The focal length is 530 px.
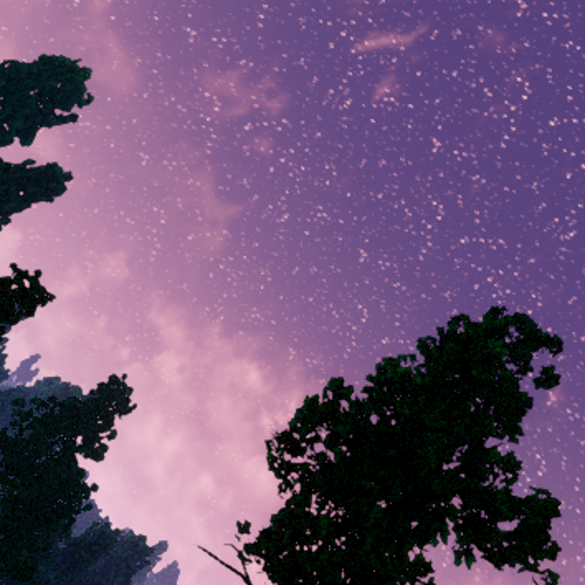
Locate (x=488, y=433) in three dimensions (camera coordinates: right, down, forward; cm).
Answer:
(957, 704, 2462)

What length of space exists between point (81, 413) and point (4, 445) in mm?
9895

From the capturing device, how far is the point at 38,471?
68208 millimetres

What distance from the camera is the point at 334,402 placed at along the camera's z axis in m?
27.2

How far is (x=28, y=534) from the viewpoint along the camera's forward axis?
65.5 metres

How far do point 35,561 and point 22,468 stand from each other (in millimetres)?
12524

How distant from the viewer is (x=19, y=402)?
72873 mm

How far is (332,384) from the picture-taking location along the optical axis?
27.4 meters

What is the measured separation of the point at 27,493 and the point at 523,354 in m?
64.8

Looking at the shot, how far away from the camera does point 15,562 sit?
5982cm

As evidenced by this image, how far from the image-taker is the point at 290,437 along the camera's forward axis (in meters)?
27.9

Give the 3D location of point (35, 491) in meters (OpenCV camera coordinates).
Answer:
(-32.71, 26.16, 66.32)

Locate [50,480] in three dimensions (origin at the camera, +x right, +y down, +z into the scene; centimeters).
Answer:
(-3355, 2689, 7237)

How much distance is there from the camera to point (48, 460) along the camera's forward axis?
69392 mm

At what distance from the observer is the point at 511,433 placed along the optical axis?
113ft
